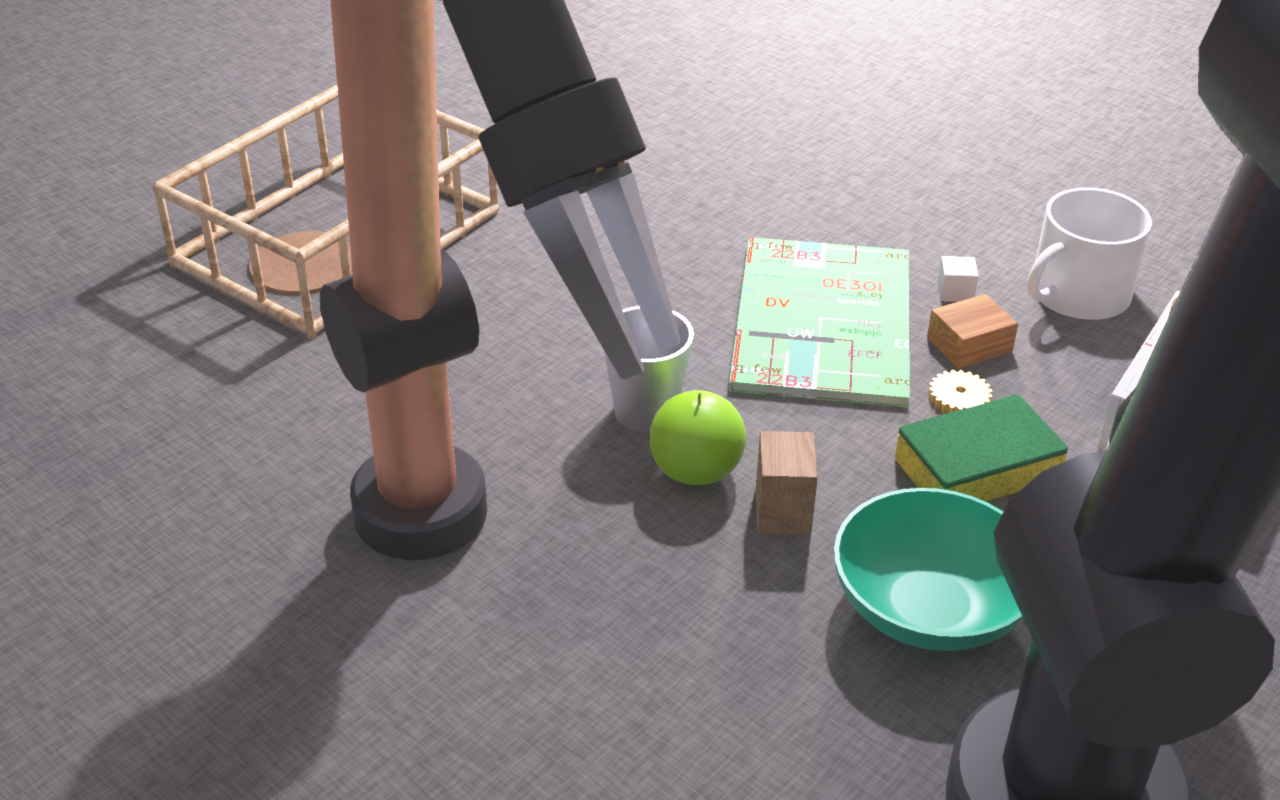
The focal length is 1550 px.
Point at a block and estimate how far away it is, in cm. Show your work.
Location: (972, 330)
Edges: (932, 342), (1012, 319)
Span in the image = √((1012 − 932)² + (342 − 319)²) = 83 px
Actual span ≈ 6.8 cm
Distance from the camera = focal length × actual span ÷ span in the image = 1550 × 6.8 ÷ 83 = 127.0 cm
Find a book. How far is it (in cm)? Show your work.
Location: (823, 323)
Edges: (739, 313), (908, 328)
Span in the image = √((908 − 739)² + (328 − 313)²) = 170 px
Actual span ≈ 14.3 cm
Distance from the camera = focal length × actual span ÷ span in the image = 1550 × 14.3 ÷ 170 = 130.4 cm
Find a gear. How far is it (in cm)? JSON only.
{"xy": [958, 391], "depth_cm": 124.6}
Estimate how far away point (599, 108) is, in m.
0.677
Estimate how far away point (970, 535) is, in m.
1.096
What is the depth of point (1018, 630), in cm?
105.5
